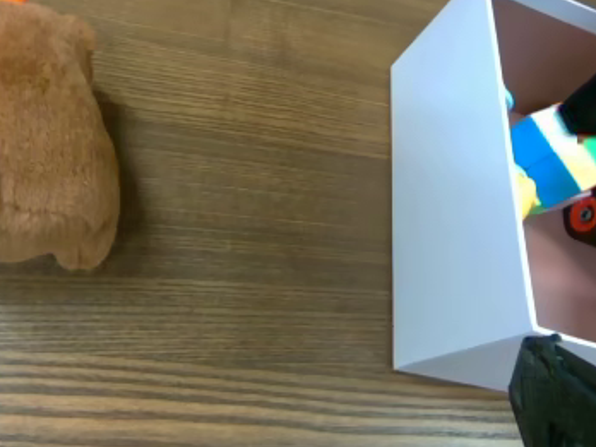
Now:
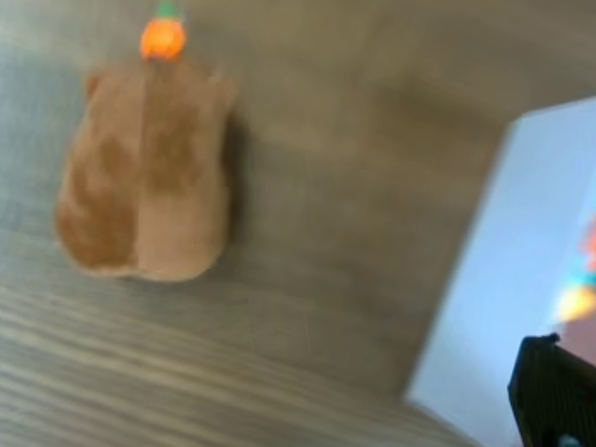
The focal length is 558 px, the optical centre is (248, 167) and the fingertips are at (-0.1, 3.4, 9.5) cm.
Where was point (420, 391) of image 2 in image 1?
[404, 356]
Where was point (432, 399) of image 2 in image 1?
[424, 358]
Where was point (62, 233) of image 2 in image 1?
out of view
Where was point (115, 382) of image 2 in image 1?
[15, 439]
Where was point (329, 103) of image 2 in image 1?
[203, 74]
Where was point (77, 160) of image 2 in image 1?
out of view
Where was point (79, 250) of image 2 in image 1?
out of view
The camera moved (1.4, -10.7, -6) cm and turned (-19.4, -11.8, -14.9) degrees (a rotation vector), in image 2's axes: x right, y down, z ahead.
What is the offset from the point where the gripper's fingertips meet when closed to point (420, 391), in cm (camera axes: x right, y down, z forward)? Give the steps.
Match in image 1: (404, 356)
Lens distortion: small
Corrected for the turn = (404, 356) rotated by (19.4, 11.8, 14.9) degrees = (490, 216)
Shift in y = 216 - 391 = -175 px
Pixels from centre = 216 - 167 = 49 px
Depth = (focal length * move down - pixels from centre * move ahead) / shift = (558 * (-10.7) - 49 * (-6)) / (-175) = (-5970.6 - (-294)) / (-175) = -5676.6 / (-175) = 32.4 cm
Right of the camera: about 10.1 cm
Down from the camera: about 13.2 cm
Offset = (right, down, depth) - fingertips = (10.1, 13.2, 32.4) - (-0.1, 3.4, 9.5) = (10.2, 9.8, 22.9) cm
If I closed now, would that point be between the fingertips? no
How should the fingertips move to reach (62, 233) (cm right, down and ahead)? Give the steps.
Match in image 1: out of view, so can't triangulate
Depth by eye: about 24.2 cm
Right of the camera = (x - centre x) * depth / focal length = (62 - 248) * 24.2 / 558 = -8.1 cm
Down from the camera = (y - centre y) * depth / focal length = (233 - 167) * 24.2 / 558 = 2.9 cm
Offset = (right, down, depth) - fingertips = (-8.1, 2.9, 24.2) - (-0.1, 3.4, 9.5) = (-8.0, -0.5, 14.7) cm
If I closed now, would that point be between the fingertips? no
